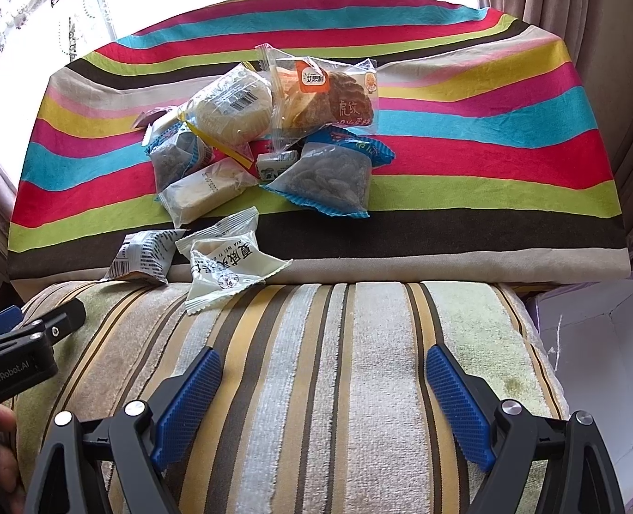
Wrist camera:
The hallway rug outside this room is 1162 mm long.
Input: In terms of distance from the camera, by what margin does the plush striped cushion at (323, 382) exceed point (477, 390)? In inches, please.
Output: by 1.0 inches
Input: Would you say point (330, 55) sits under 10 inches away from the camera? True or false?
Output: False
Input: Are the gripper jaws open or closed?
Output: Open, spread wide apart
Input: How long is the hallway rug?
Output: 1162 mm
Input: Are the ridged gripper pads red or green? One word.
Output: Blue
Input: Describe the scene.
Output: Several packaged snacks are piled on a brightly striped cloth, with two more packets lying nearer the camera. In front is a plush surface with beige, brown and gold stripes. Black gripper jaws with ridged pads reach in from the bottom of the view, and curtains hang in the background.
